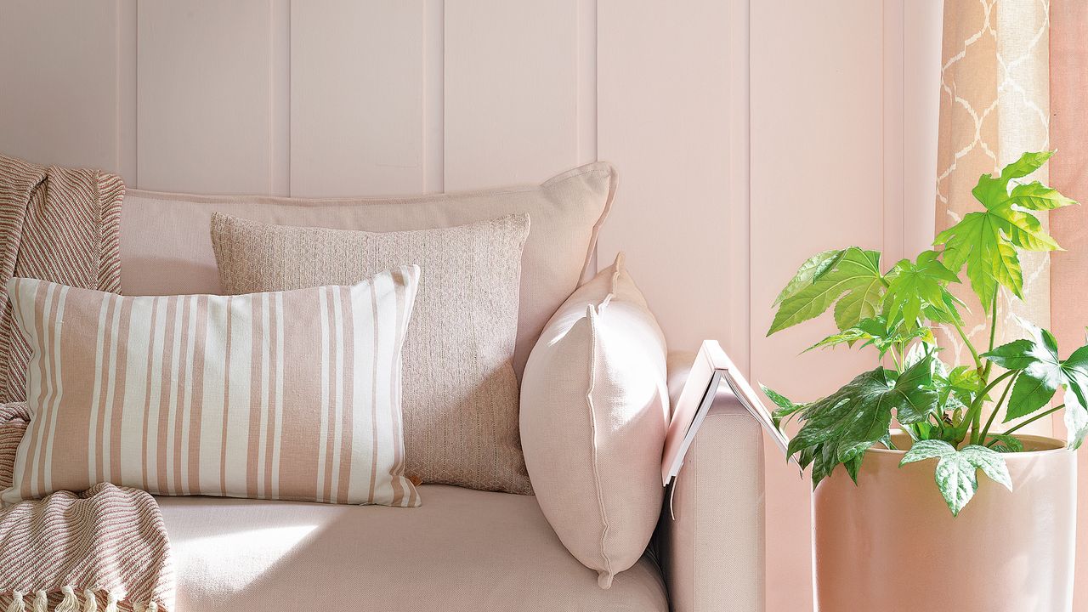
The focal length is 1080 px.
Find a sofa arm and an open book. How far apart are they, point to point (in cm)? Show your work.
Sofa arm: at (716, 510), depth ≈ 141.5 cm
Open book: at (700, 401), depth ≈ 143.6 cm
Gap in the image plane ≈ 14.1 cm
Depth gap = 143.6 - 141.5 = 2.1 cm
Total distance = √(gap in the image plane² + depth gap²) = √(14.1² + 2.1²) = 14.3 cm
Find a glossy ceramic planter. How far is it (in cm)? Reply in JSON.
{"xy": [941, 546], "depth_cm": 143.0}
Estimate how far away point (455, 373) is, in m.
1.863
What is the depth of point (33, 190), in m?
2.040
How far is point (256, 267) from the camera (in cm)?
191.9
